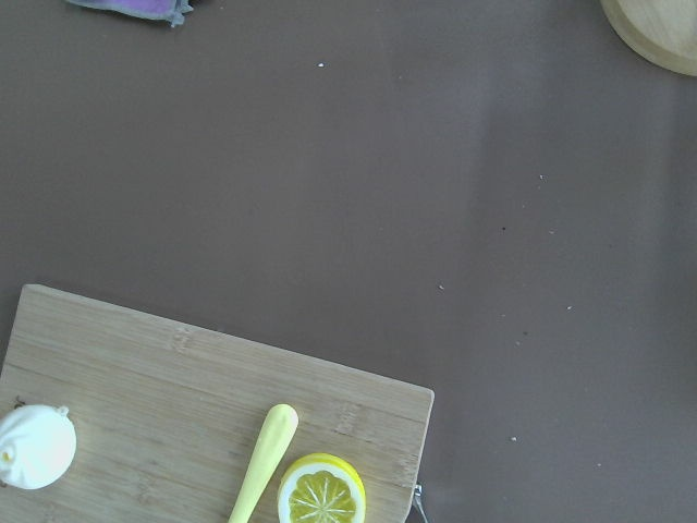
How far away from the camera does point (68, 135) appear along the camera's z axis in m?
0.419

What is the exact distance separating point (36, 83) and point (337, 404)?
1.213ft

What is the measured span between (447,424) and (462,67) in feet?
0.835

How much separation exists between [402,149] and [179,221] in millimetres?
182

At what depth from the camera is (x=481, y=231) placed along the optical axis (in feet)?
1.160

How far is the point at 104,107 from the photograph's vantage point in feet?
1.362

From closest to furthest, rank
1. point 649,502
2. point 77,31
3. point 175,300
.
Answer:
1. point 649,502
2. point 175,300
3. point 77,31

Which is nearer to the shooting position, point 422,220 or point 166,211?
point 422,220

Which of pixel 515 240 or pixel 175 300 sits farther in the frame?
pixel 175 300

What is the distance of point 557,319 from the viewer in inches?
13.39

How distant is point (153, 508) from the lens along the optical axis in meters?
0.364

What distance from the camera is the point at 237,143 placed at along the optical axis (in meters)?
0.392

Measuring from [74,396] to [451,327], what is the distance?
28.8 cm

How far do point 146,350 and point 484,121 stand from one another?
11.74 inches

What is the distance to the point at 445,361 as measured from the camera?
35.1cm

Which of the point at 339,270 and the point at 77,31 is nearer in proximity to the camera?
the point at 339,270

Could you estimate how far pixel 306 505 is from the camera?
329mm

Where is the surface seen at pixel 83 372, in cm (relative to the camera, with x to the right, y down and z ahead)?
(-20.3, 8.6, 38.3)

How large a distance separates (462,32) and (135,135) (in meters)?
0.267

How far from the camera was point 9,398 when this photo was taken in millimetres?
392

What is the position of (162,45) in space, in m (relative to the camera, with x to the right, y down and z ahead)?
(-0.152, -0.175, 0.410)

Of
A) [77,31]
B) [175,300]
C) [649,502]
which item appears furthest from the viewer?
[77,31]

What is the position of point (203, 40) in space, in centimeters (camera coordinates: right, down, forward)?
(-11.8, -17.6, 40.4)
